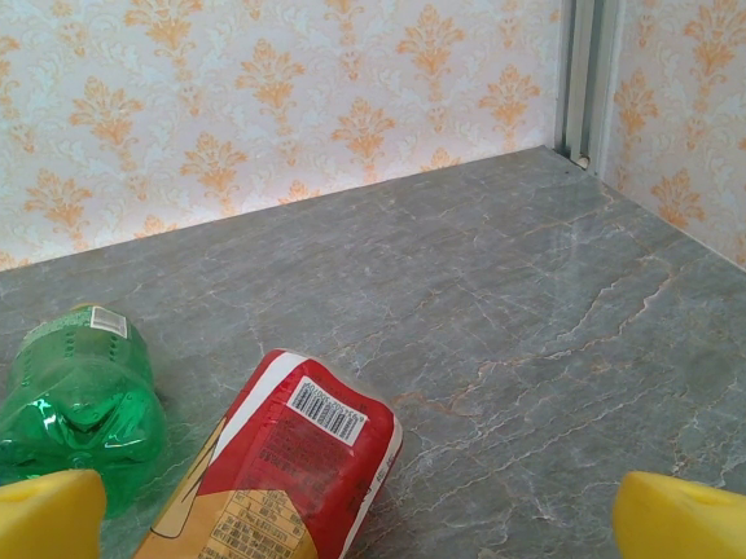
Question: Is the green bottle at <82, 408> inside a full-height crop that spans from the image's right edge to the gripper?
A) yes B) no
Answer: B

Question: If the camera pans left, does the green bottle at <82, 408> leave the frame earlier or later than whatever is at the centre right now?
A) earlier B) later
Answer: B

